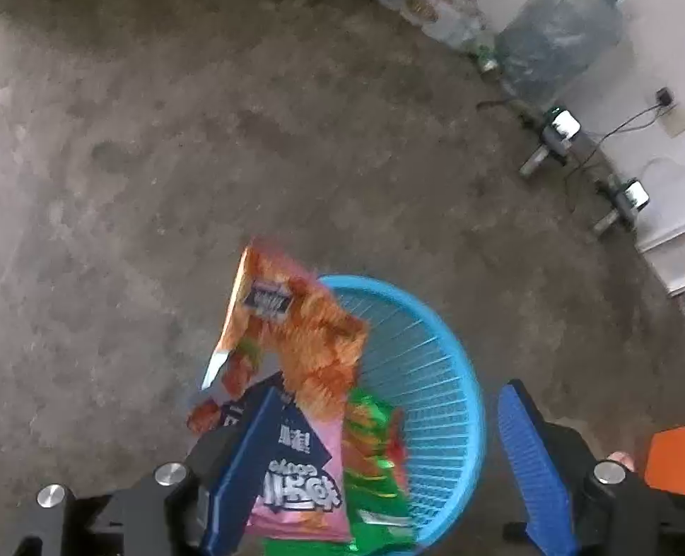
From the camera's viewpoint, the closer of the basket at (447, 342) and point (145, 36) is the basket at (447, 342).
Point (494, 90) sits 1.066 m from the camera.
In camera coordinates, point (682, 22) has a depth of 0.821 m.
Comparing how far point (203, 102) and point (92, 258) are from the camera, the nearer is point (92, 258).
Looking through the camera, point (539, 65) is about 1.003 m away.
